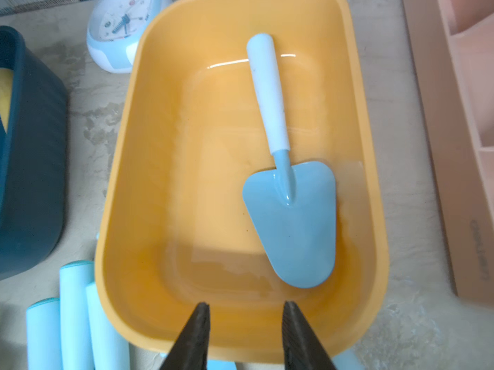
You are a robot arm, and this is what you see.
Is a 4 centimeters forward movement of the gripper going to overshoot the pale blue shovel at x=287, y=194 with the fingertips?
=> no
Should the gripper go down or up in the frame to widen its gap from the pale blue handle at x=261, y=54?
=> down
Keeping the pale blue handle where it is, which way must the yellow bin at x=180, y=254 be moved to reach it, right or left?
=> right
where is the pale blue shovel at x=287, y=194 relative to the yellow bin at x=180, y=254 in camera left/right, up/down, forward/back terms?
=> 8.7 centimeters to the right, 4.7 centimeters up, 1.5 centimeters back
